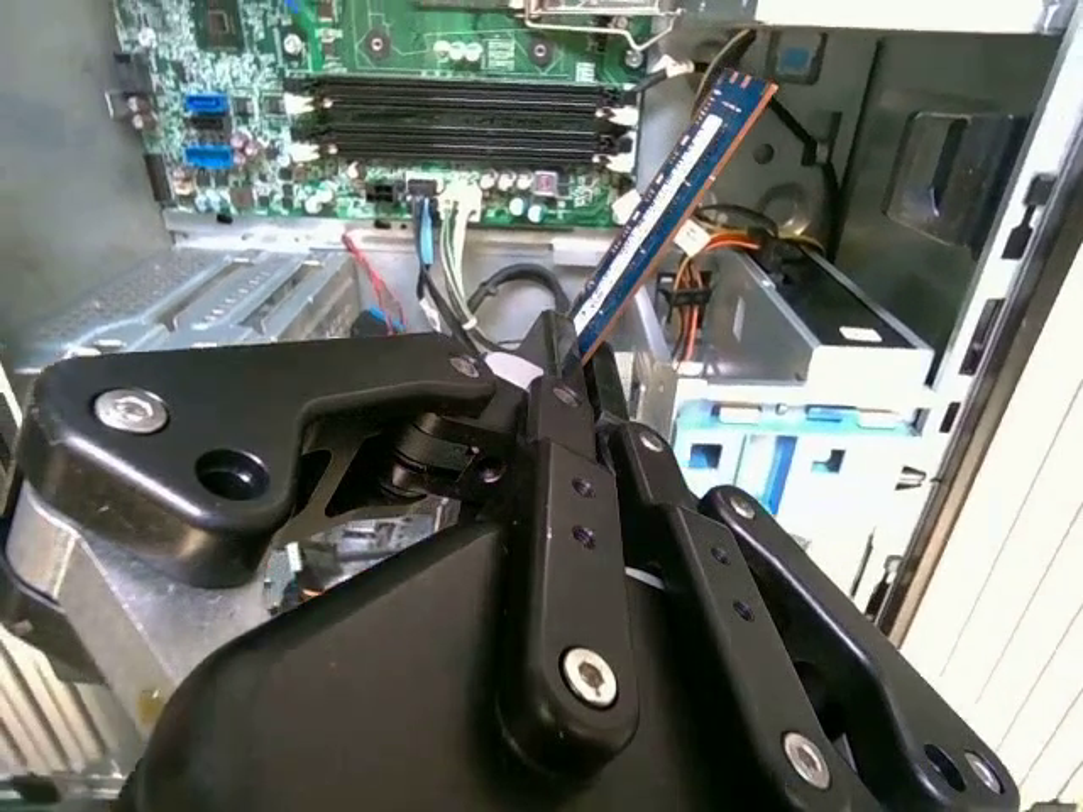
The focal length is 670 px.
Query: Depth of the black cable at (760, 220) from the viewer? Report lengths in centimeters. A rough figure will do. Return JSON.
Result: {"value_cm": 31}
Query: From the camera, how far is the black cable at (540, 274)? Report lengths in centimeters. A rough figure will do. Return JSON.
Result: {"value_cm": 36}
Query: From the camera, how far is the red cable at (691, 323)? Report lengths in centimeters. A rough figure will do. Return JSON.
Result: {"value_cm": 35}
